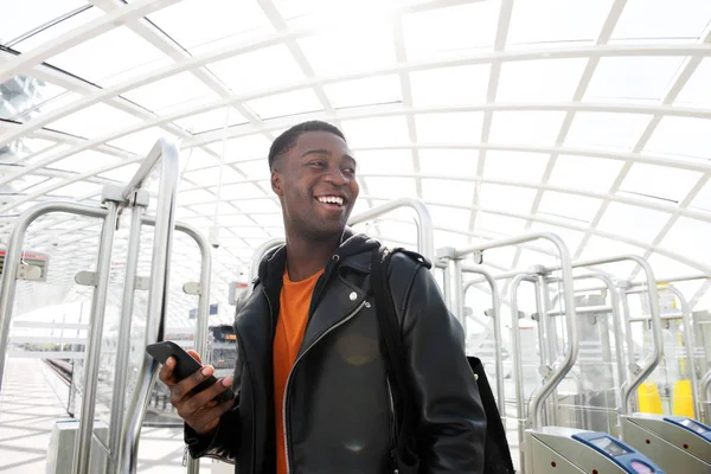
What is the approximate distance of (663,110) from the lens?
35.3ft

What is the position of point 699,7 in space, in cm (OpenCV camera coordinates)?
(658, -438, 893)

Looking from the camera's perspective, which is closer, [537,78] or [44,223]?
[537,78]

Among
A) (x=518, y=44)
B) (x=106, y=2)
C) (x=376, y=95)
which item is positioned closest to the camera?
(x=106, y=2)

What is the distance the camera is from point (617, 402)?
22.0 feet

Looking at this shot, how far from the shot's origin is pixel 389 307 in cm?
112

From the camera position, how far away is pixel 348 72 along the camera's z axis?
1047 cm

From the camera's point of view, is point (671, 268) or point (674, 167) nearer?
point (674, 167)

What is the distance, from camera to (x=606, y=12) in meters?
8.73

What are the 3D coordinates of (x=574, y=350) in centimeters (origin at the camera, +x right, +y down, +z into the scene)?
(152, 79, 325)

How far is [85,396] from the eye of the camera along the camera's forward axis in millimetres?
2188

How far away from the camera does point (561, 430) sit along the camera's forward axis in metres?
3.37

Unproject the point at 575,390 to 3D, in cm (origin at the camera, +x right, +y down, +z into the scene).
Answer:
(327, 228, 695)

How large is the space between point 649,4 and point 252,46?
301 inches

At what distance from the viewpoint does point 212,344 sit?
4699 mm

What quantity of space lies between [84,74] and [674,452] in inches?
465

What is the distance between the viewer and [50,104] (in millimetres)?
10891

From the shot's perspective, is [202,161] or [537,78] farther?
[202,161]

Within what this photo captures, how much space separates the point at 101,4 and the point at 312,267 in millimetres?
8704

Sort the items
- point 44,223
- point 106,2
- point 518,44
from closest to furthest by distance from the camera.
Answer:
point 106,2 < point 518,44 < point 44,223

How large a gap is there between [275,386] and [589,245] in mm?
18384

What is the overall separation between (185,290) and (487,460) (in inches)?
75.6

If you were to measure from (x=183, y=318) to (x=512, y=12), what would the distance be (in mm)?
8601
